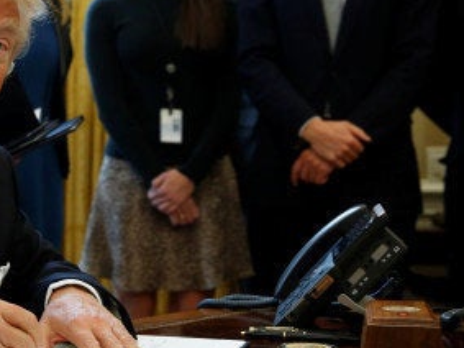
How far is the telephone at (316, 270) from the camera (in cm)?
209.4
